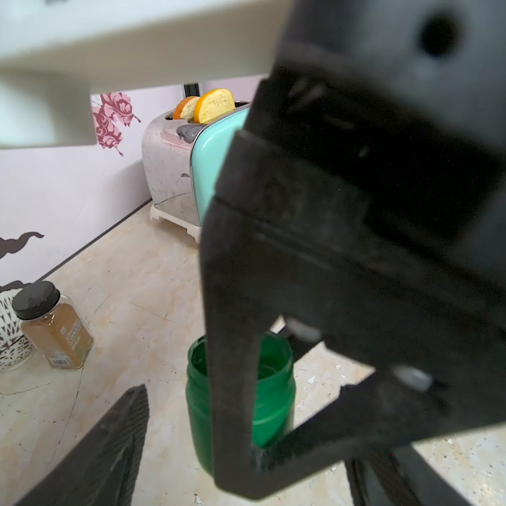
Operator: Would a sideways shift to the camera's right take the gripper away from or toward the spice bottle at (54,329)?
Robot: away from
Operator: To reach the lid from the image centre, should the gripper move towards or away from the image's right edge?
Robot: away from
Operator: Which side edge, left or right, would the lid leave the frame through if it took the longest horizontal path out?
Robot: right
